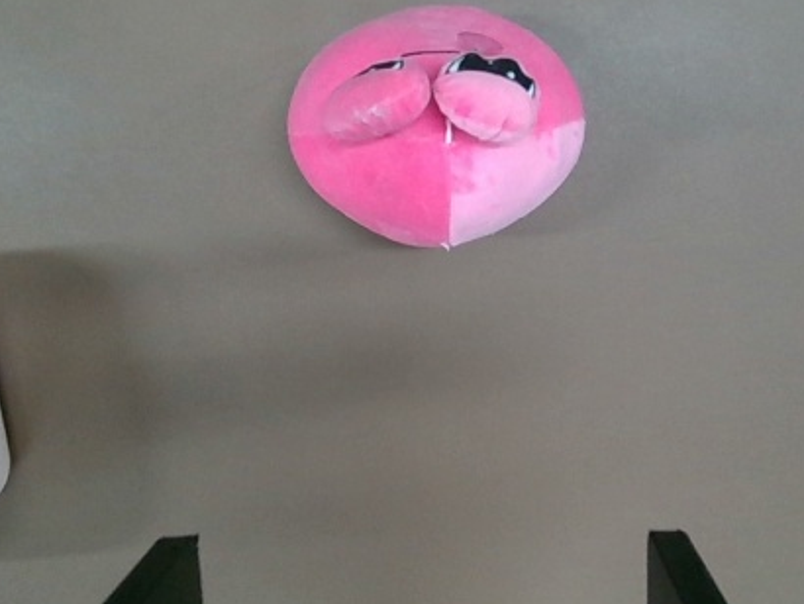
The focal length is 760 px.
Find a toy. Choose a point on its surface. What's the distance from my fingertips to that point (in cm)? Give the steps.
Where the fingertips would meet: pixel (425, 544), depth ≈ 16.4 cm
Toy: pixel (438, 118), depth ≈ 41.5 cm
Forward = object depth − fingertip depth = 41.5 − 16.4 = 25.1 cm
Right of the fingertips ≈ -0.9 cm
Down from the fingertips ≈ -14.1 cm
Straight-line distance = √(forward² + right² + down²) = √(25.1² + (-0.9)² + (-14.1)²) = 28.8 cm
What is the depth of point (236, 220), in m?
0.584
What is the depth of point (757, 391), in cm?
60.0
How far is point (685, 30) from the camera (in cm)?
55.1
